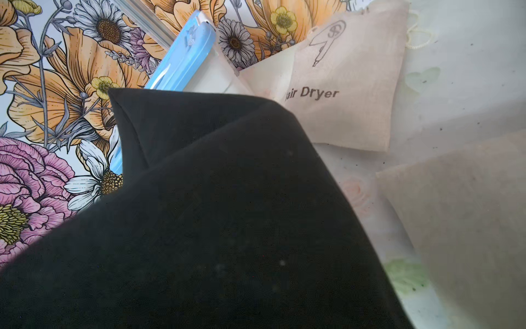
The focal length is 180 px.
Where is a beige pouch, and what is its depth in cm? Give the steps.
Location: (349, 56)
Edge pixels: (294, 60), (397, 77)
Apparent size = √((397 − 294)² + (77 − 60)²) = 104 px
Real size ≈ 13.4 cm
Distance from the camera = focal length × real size ÷ apparent size = 180 × 13.4 ÷ 104 = 23.2 cm
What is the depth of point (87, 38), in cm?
45.9
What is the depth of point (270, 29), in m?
0.452
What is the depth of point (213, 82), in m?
0.318
